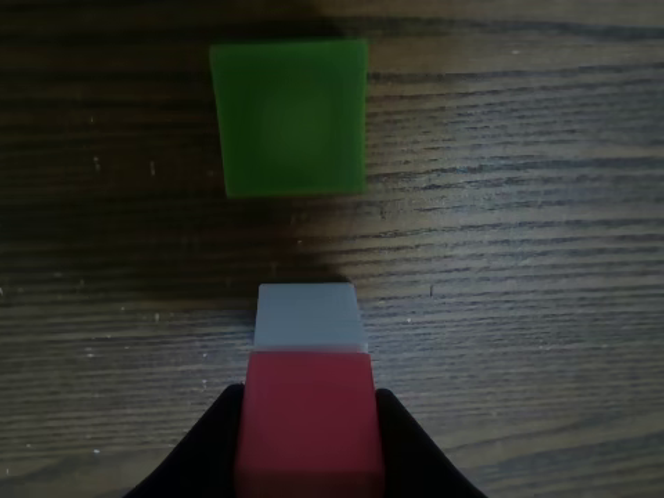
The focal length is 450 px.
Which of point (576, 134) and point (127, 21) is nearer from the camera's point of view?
point (127, 21)

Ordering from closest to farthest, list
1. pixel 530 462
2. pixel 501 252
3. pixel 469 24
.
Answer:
pixel 469 24 → pixel 501 252 → pixel 530 462

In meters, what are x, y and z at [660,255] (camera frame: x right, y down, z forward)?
(0.092, 0.002, 0.131)

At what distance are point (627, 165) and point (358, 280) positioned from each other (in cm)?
7.4

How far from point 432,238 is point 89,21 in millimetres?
95

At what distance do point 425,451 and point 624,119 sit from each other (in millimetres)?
93

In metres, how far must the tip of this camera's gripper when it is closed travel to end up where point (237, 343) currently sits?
0.041

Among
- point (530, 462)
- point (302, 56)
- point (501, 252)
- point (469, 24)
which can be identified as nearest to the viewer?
point (302, 56)

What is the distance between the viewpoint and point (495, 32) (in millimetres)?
100

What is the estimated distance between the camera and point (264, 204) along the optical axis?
11.2cm

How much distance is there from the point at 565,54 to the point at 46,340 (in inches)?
6.02

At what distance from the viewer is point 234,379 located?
136 millimetres

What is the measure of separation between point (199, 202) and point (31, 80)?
1.77 inches

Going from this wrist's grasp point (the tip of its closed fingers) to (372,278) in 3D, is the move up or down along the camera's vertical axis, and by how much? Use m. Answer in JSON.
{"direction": "up", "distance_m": 0.028}

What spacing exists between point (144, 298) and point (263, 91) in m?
0.073

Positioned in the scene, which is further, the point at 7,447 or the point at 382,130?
the point at 7,447

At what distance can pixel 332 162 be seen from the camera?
8.1cm

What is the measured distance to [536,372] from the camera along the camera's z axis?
14.6 cm

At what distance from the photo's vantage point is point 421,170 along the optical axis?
11.2 centimetres

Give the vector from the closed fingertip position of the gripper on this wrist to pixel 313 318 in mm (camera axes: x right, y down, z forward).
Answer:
(2, -19, 10)

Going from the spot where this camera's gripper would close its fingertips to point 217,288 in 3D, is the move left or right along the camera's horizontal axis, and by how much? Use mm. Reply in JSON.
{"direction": "left", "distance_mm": 25}

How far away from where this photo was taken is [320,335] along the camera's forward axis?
0.328 feet

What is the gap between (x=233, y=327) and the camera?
0.127 metres

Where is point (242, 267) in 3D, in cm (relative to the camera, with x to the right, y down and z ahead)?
(-2.4, 0.5, 11.9)

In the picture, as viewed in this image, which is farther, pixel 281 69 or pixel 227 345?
pixel 227 345

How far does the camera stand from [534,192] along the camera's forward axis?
11.8 cm

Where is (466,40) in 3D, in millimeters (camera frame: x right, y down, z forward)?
(29, -46, 100)
